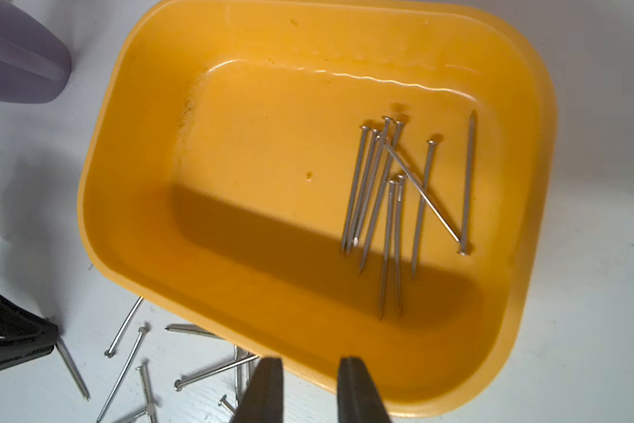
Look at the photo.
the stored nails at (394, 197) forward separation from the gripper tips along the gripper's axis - 13.1 centimeters
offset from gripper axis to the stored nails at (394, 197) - 4.9 centimeters right, 3.5 centimeters down
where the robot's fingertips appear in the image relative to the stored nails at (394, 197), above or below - below
